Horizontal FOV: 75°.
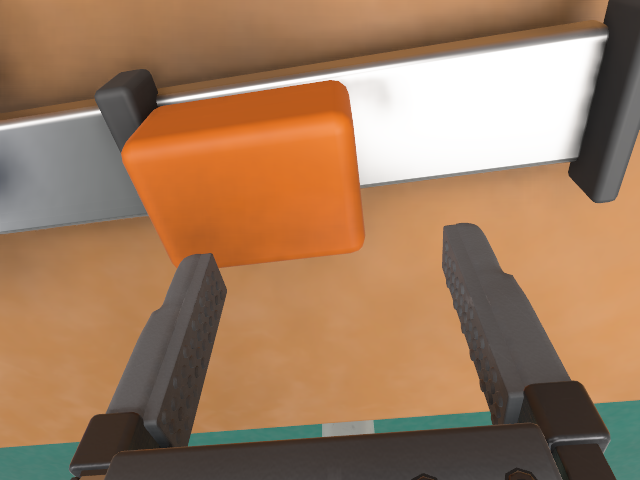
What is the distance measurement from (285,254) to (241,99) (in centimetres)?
5.7

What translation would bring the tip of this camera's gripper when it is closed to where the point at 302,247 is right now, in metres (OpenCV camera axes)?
(-0.009, -0.003, 0.021)

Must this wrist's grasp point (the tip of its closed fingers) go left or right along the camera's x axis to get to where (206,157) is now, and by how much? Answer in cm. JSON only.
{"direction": "left", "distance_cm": 3.8}

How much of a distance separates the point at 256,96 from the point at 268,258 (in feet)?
0.189

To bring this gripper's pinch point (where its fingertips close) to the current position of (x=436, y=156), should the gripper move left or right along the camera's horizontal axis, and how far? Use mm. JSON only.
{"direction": "right", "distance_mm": 47}

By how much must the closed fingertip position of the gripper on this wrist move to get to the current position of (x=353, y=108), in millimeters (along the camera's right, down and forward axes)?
(11, -58, 36)

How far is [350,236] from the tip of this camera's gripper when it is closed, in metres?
0.021

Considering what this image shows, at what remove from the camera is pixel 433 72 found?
158mm

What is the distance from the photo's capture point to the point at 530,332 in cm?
8.7

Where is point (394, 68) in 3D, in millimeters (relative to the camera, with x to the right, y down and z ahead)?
(28, -64, 157)

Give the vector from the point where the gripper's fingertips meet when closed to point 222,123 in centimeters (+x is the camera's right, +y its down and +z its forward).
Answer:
(-3.3, -4.2, 0.1)

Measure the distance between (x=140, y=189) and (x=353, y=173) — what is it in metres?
0.070

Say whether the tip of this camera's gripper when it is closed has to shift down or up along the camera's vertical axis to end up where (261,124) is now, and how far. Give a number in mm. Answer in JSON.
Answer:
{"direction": "up", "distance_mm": 41}

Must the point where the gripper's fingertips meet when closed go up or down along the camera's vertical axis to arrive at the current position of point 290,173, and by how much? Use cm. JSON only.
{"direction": "up", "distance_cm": 2.7}

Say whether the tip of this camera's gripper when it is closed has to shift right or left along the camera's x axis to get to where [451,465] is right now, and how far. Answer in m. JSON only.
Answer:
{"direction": "right", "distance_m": 0.016}

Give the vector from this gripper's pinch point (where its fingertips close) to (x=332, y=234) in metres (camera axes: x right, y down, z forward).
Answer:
(0.002, -0.008, 0.017)

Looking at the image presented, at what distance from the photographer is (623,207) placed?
8.89 inches

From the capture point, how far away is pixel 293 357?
0.308 meters

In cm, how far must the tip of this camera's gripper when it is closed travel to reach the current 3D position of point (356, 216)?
2.2

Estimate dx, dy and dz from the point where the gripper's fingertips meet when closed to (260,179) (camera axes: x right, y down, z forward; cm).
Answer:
(-2.2, -2.5, 0.4)
